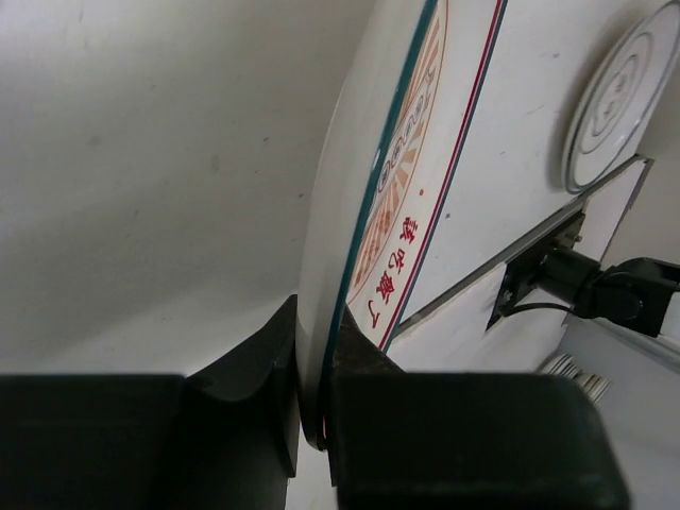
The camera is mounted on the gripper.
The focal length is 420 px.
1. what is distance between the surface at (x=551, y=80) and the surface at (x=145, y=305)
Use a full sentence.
In the real scene, the surface at (x=551, y=80) and the surface at (x=145, y=305) are separated by 36.0 cm, point to point.
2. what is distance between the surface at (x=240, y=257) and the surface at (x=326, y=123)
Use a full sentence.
In the real scene, the surface at (x=240, y=257) and the surface at (x=326, y=123) are separated by 8.3 cm, point to point.
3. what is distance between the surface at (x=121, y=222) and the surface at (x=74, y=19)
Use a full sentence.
In the real scene, the surface at (x=121, y=222) and the surface at (x=74, y=19) are separated by 7.3 cm, point to point.
